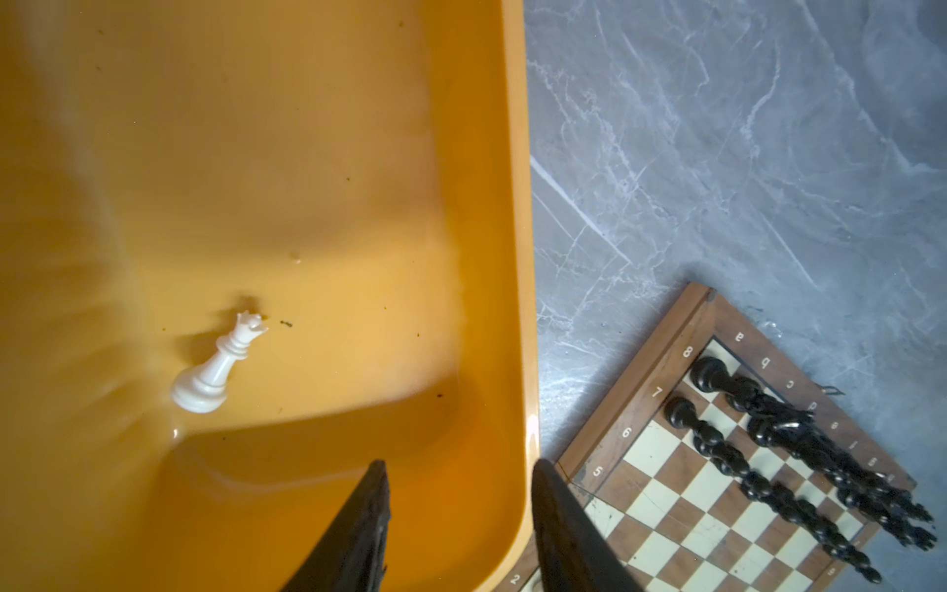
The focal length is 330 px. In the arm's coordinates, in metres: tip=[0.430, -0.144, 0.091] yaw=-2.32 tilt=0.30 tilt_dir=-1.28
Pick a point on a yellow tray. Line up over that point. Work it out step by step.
Yellow tray: pixel (517, 204)
Where the gripper would land: (435, 368)
Error right in the image ≈ 0.017 m
Error up in the image ≈ 0.072 m
Image right, in the arm's axes = (cos(yaw), sin(yaw)) = (cos(-2.32), sin(-2.32)) = (-0.681, -0.732)
Image up, in the arm's axes = (-sin(yaw), cos(yaw)) = (0.732, -0.681)
Move = error right * image right + error up * image up = 0.017 * (-0.681, -0.732) + 0.072 * (0.732, -0.681) = (0.041, -0.061) m
New position = tip + move = (0.430, -0.144) + (0.041, -0.061) = (0.471, -0.205) m
Distance to move = sqrt(0.041^2 + (-0.061)^2) = 0.073 m
Lined up before the move (within 0.02 m)? 0.073 >= 0.02, so no
